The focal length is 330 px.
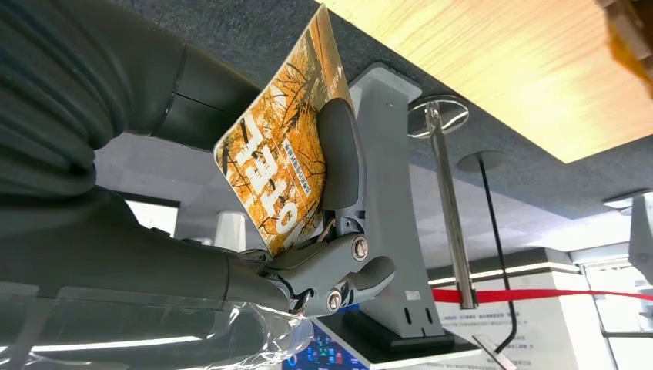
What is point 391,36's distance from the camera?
256 mm

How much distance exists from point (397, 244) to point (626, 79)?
98.2cm

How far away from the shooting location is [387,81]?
5.040ft

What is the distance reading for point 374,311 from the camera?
42.72 inches

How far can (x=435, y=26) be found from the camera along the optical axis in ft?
0.819

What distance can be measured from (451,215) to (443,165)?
0.907 ft

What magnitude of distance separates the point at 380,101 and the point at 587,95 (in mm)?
1198

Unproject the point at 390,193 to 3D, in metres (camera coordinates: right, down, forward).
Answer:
(0.257, 0.016, 1.321)

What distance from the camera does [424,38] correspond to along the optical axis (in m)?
0.259

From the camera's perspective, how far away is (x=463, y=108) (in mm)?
1797

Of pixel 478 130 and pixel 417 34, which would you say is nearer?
pixel 417 34

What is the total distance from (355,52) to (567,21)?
1238mm

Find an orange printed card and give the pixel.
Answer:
[278, 162]

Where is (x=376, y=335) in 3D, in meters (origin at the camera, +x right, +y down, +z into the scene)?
(0.151, 0.429, 0.967)

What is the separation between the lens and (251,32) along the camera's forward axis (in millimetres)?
1291

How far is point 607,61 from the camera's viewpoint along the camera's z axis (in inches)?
11.38

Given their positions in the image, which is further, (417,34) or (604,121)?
(604,121)

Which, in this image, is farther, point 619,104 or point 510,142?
point 510,142
